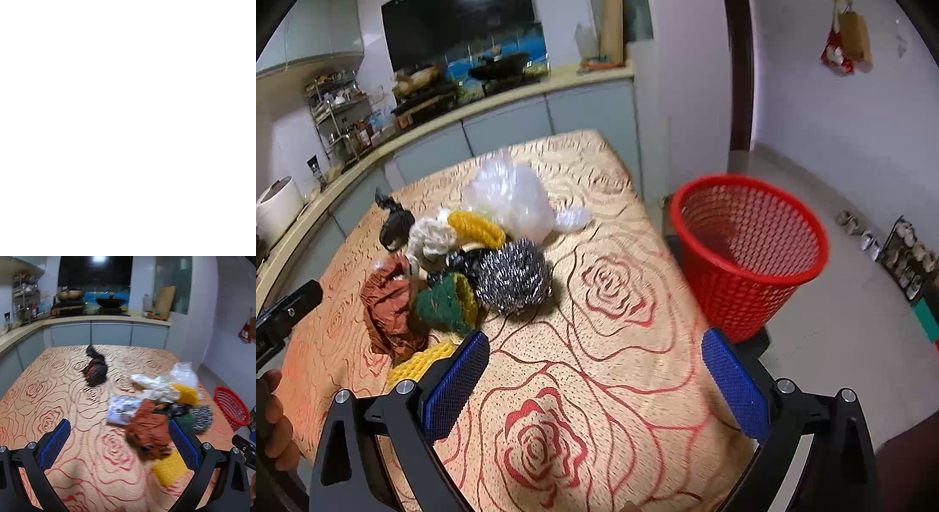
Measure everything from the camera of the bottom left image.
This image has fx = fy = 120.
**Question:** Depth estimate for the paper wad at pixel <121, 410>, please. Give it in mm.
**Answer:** The camera is separated from the paper wad at pixel <121, 410> by 214 mm.

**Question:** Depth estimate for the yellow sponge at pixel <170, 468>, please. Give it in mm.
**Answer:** The camera is separated from the yellow sponge at pixel <170, 468> by 147 mm.

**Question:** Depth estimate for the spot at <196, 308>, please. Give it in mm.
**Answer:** The camera is separated from the spot at <196, 308> by 728 mm.

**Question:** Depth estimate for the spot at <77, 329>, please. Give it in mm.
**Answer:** The camera is separated from the spot at <77, 329> by 883 mm.

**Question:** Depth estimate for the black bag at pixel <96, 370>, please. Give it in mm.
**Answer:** The camera is separated from the black bag at pixel <96, 370> by 282 mm.

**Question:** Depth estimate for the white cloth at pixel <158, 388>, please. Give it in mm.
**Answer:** The camera is separated from the white cloth at pixel <158, 388> by 222 mm.

